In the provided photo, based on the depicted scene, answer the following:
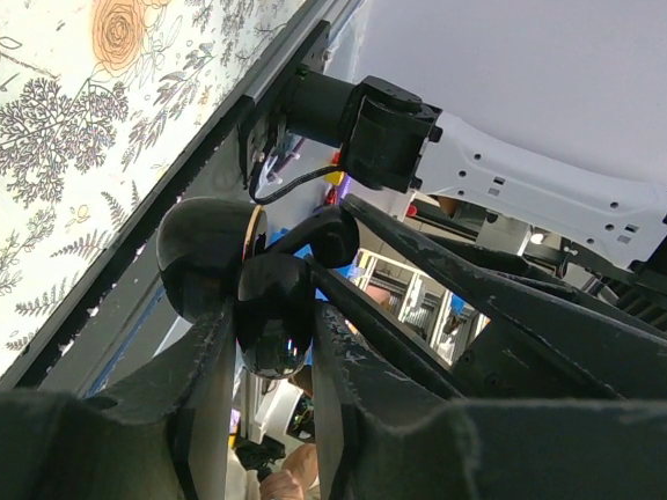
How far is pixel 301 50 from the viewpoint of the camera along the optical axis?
0.476 meters

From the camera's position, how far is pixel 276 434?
41.66 inches

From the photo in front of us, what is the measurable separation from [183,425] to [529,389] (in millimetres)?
130

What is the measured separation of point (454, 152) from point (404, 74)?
15.89 inches

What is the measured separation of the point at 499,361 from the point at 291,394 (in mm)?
950

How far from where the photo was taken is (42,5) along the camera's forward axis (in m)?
0.173

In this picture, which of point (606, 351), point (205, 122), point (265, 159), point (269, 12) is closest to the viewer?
point (606, 351)

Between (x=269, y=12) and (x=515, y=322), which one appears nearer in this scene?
(x=515, y=322)

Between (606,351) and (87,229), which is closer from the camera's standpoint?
(606,351)

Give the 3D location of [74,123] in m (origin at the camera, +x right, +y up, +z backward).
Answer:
(-0.117, 0.058, -0.213)

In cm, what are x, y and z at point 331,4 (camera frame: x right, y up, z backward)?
(-0.3, 26.5, -53.4)

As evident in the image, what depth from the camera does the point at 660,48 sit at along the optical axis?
65.8cm

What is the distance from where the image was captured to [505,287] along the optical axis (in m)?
0.135

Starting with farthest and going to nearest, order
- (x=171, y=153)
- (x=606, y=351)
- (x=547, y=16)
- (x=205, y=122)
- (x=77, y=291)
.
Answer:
(x=547, y=16) → (x=205, y=122) → (x=171, y=153) → (x=77, y=291) → (x=606, y=351)

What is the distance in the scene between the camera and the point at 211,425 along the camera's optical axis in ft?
0.288

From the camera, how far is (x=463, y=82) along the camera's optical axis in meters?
0.771

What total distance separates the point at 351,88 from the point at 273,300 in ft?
1.251

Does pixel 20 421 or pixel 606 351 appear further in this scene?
pixel 606 351

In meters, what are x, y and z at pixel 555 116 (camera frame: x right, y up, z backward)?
(0.323, 0.197, -0.767)

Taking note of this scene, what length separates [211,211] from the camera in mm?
136

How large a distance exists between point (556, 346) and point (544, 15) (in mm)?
666

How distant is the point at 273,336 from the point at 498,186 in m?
0.352

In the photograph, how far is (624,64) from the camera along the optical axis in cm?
68.4
